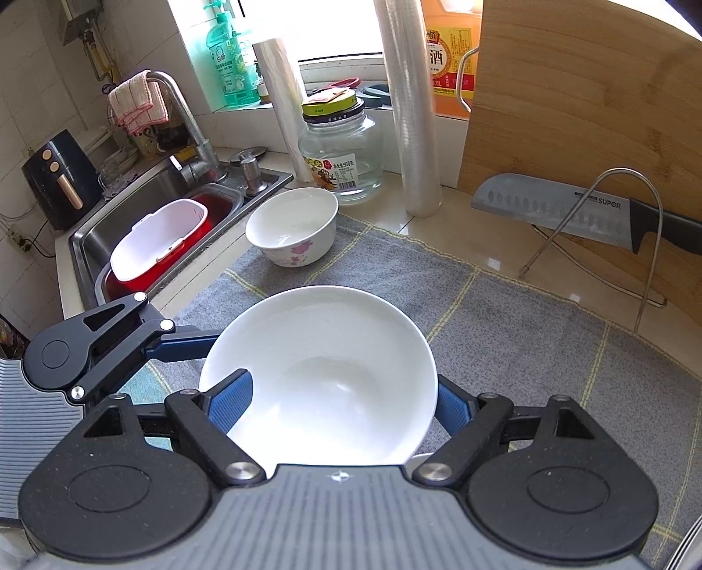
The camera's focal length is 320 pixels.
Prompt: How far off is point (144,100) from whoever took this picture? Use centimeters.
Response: 46.1 cm

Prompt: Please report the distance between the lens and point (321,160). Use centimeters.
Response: 39.4 cm

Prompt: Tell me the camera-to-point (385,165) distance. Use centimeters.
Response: 47.9 cm

